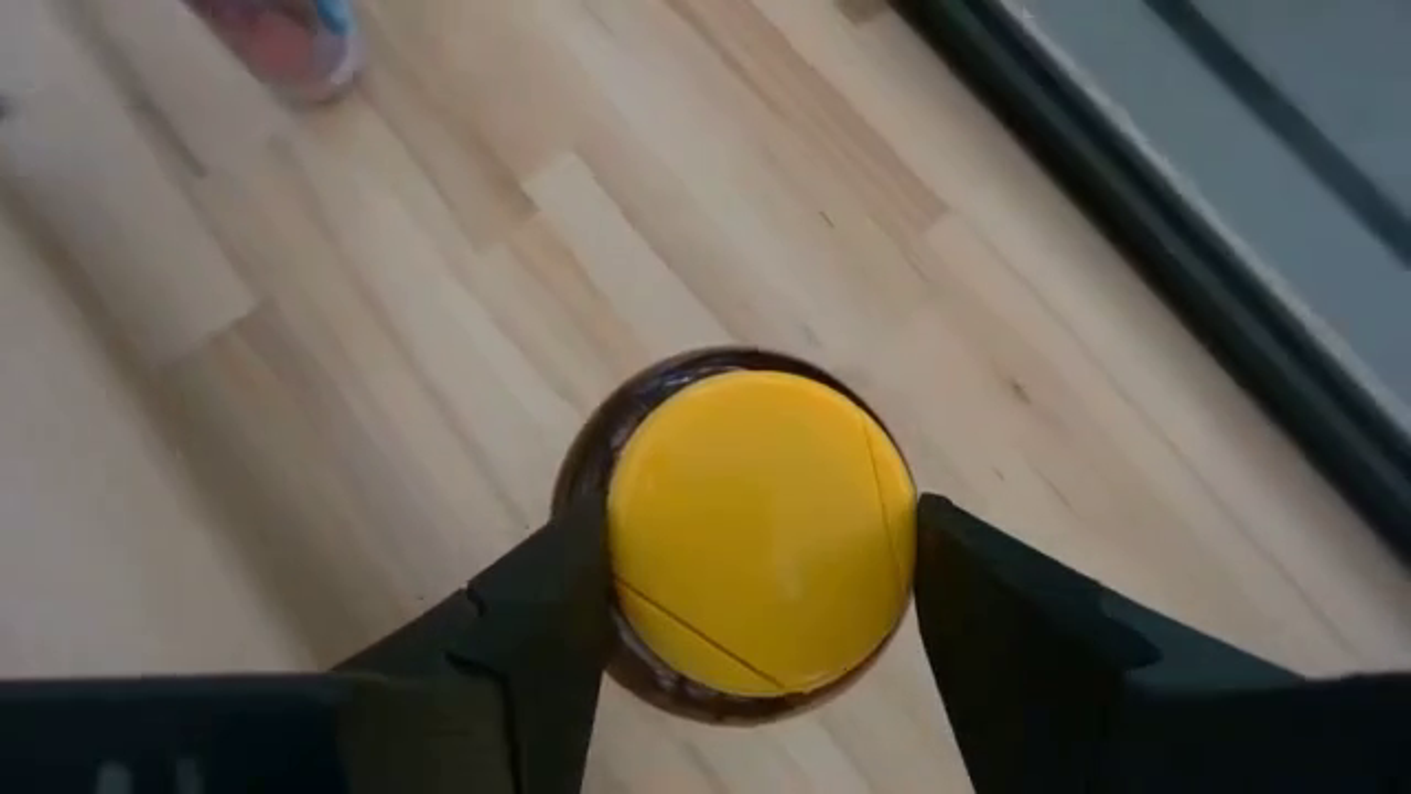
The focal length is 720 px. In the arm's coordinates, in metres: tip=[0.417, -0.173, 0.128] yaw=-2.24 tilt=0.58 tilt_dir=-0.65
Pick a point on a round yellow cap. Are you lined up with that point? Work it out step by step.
Round yellow cap: at (761, 541)
Spot straight below the gripper: (770, 527)
Offset right in the picture ≈ -0.002 m
Offset up in the picture ≈ -0.002 m
Picture right, in the arm's axes = (cos(yaw), sin(yaw)) = (cos(-2.24), sin(-2.24)) = (-0.620, -0.784)
Picture up, in the arm's axes = (-sin(yaw), cos(yaw)) = (0.784, -0.620)
Move = offset right × picture right + offset up × picture up = -0.002 × (-0.620, -0.784) + (-0.002) × (0.784, -0.620) = (0.000, 0.003) m
Goal = tip + move = (0.417, -0.173) + (0.000, 0.003) = (0.417, -0.170) m
Length of the move = √(0.000² + 0.003²) = 0.003 m
Lined up (within 0.02 m)? 0.003 < 0.02, so yes
